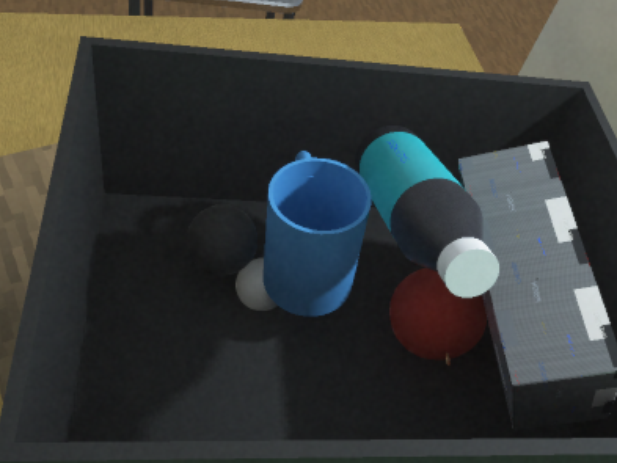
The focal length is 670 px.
What depth would a depth sensor at the camera report for the box at (542,292) in centimetres?
Answer:
About 42 centimetres.
Which is nearer to the camera, would you say: the bottle at (427,209) or the mug at (311,256)?
Answer:
The bottle.
distance camera the point at (489,30)
Report lengths in centimetres.
Answer:
About 253 centimetres.
From where this photo was taken, how far away is the point at (5,190) in centimetres?
Answer:
About 59 centimetres.
What's the depth to the point at (140,270) in centimetres?
Answer:
About 56 centimetres.
